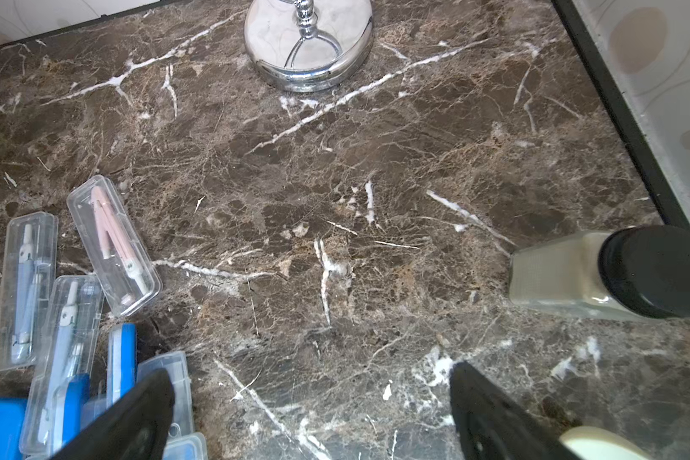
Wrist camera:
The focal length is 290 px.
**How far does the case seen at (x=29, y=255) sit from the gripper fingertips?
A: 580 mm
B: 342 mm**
B

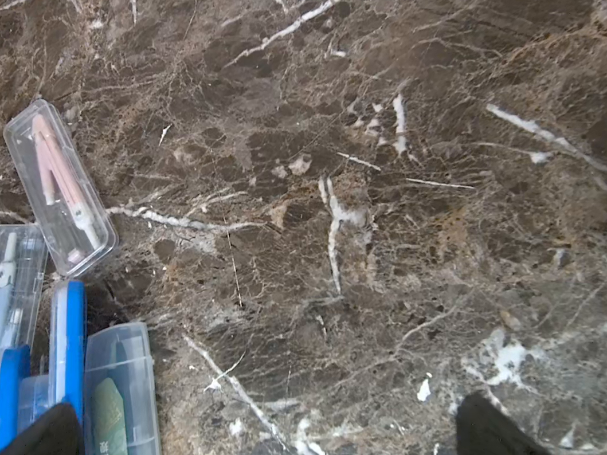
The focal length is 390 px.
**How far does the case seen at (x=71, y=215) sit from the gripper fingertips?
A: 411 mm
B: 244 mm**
B

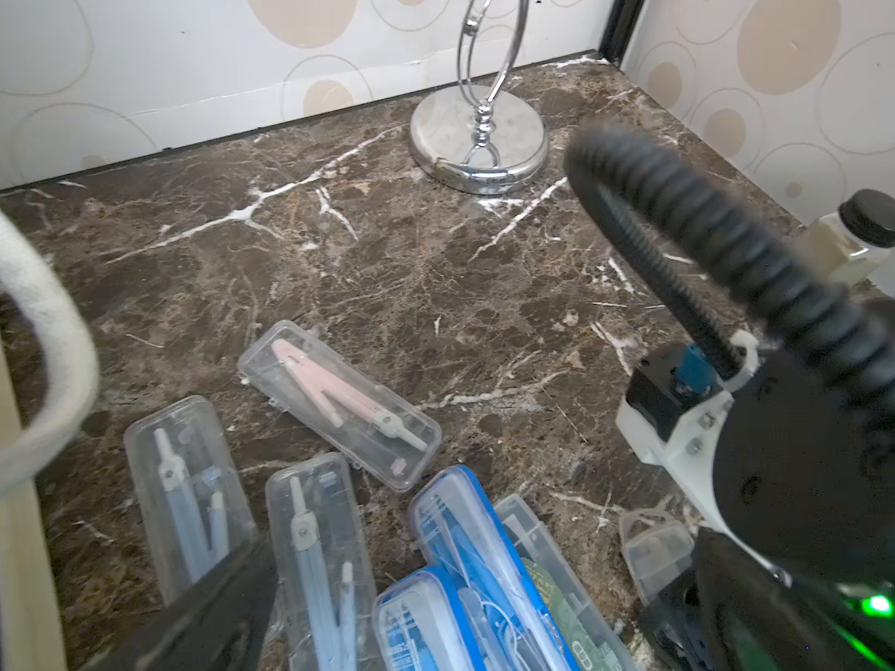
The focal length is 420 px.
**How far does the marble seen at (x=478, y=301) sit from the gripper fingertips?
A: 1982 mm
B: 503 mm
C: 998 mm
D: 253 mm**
D

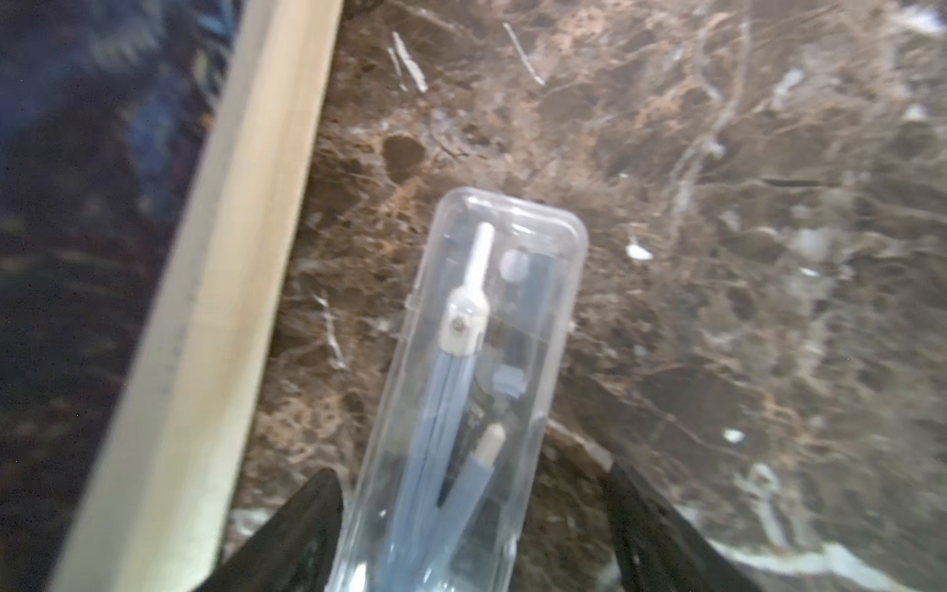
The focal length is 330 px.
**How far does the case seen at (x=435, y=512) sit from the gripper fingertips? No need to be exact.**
15 mm

